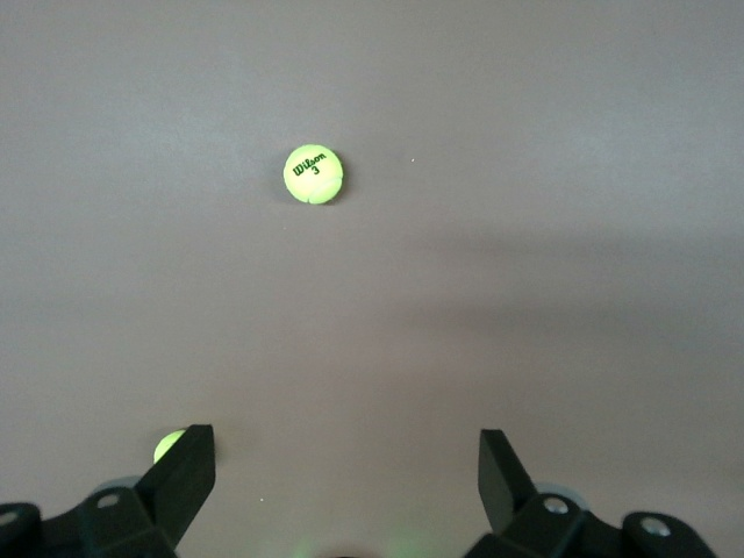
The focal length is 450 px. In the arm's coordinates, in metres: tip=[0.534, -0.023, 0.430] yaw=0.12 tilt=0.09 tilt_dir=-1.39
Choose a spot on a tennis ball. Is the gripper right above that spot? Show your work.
Tennis ball: pixel (314, 173)
Spot straight below the gripper: (366, 274)
Offset right in the image ≈ -0.054 m
Offset up in the image ≈ 0.125 m
Image right, in the arm's axes = (cos(yaw), sin(yaw)) = (cos(0.12), sin(0.12)) = (0.993, 0.120)
Image up, in the arm's axes = (-sin(yaw), cos(yaw)) = (-0.120, 0.993)
Move = offset right × image right + offset up × image up = -0.054 × (0.993, 0.120) + 0.125 × (-0.120, 0.993) = (-0.069, 0.118) m
New position = tip + move = (0.534, -0.023) + (-0.069, 0.118) = (0.465, 0.095) m
Distance to move = √((-0.069)² + 0.118²) = 0.137 m
Lined up (within 0.02 m)? 0.137 ≥ 0.02, so no
